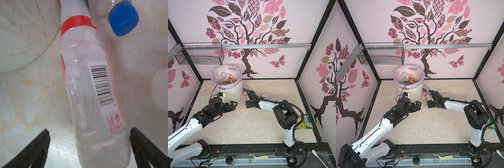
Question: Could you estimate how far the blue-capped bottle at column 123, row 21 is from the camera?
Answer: About 10.5 cm

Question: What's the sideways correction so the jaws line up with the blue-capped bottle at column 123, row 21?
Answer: 4.0 cm to the right

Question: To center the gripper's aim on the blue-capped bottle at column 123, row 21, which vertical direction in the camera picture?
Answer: Up

